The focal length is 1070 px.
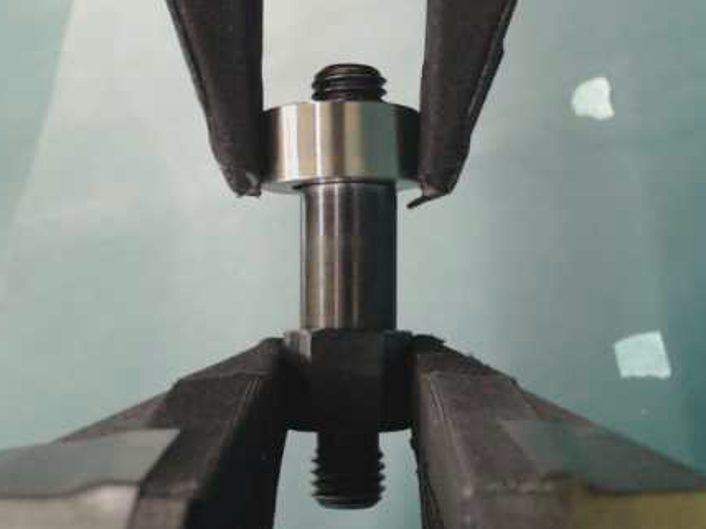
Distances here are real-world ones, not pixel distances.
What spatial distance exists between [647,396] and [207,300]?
0.409ft

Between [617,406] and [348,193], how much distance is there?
11.8 centimetres

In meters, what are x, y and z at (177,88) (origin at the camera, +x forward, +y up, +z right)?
(0.356, 0.058, -0.057)

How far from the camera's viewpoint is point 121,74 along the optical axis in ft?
1.207

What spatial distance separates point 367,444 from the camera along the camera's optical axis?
0.158 m

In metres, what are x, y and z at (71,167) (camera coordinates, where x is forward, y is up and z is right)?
(0.351, 0.031, -0.091)

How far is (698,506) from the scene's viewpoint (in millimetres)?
77

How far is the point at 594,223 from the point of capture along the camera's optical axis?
0.278m

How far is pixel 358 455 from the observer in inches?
6.22

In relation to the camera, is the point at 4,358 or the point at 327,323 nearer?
the point at 327,323

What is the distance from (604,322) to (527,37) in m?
0.100

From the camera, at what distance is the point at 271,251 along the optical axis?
12.06 inches

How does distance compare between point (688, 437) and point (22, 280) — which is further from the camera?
point (22, 280)

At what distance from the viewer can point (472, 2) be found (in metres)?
0.137

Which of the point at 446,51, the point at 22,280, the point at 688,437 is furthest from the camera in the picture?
the point at 22,280

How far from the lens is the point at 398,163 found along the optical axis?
0.161 meters

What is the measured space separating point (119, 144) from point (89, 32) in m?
0.059

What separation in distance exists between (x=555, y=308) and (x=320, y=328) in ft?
0.405

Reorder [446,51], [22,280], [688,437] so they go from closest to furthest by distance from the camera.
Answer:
[446,51] < [688,437] < [22,280]

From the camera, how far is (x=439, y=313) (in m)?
0.280

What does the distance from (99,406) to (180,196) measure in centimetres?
7.1

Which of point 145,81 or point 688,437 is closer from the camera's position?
point 688,437

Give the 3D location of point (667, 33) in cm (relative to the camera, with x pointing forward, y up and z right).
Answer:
(30.5, 6.5, 8.8)
